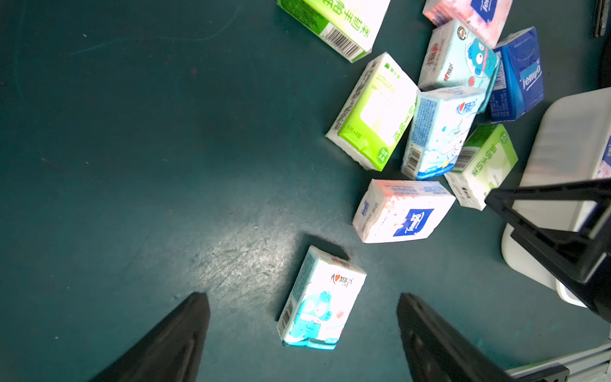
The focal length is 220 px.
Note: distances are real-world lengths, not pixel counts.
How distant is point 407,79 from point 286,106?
3.91 inches

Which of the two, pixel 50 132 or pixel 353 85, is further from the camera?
pixel 353 85

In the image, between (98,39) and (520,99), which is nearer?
(98,39)

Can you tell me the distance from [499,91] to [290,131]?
0.732 feet

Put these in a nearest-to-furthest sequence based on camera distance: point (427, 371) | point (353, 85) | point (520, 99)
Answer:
point (427, 371)
point (353, 85)
point (520, 99)

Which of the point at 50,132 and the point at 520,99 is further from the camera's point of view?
the point at 520,99

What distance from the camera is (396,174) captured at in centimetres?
21.6

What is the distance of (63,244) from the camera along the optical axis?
13.8cm

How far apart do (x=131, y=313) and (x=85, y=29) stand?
0.174 m

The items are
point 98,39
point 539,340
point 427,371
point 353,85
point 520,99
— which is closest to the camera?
point 427,371

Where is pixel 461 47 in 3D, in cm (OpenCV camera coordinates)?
(13.5, -11.5, 18.4)

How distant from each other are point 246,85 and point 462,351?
17.4 centimetres

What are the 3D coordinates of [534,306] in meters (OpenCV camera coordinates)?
(0.356, 0.168, 0.344)

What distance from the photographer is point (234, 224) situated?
17.2 cm

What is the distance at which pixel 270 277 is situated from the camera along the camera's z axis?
0.189 m

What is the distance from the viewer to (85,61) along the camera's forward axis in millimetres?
127

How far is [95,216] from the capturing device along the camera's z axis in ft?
0.463

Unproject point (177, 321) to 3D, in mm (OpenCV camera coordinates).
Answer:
(-45, 43, 78)

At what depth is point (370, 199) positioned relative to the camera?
0.183 meters

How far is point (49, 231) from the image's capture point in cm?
13.5

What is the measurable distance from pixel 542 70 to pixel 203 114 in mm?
393

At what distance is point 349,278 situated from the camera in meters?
0.184

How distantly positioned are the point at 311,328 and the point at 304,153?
13.5 cm
